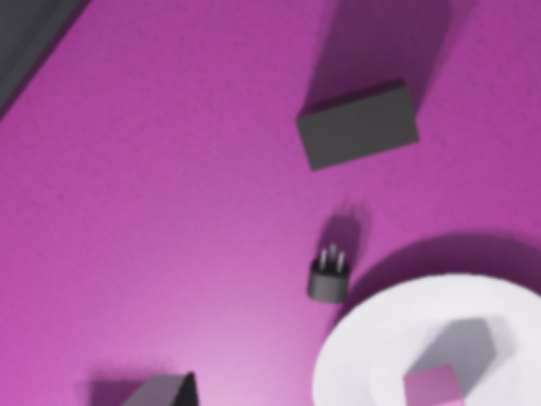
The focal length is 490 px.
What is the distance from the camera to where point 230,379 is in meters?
0.430

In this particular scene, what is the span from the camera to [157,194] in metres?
0.378

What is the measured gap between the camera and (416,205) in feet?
1.136

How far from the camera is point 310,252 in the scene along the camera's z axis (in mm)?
374

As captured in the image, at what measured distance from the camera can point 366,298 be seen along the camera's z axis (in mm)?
380

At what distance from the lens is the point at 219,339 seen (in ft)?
1.365

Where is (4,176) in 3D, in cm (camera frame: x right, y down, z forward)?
(-19.3, -1.8, 39.3)

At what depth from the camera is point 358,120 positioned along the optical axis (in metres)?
0.286

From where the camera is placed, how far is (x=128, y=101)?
14.03 inches

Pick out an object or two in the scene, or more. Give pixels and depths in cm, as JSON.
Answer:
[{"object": "charger", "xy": [329, 277], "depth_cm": 34.7}, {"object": "block", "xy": [358, 124], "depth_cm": 28.7}, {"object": "plate", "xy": [491, 366], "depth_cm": 37.8}]

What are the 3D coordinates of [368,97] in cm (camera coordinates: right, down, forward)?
(5.8, -6.1, 28.2)
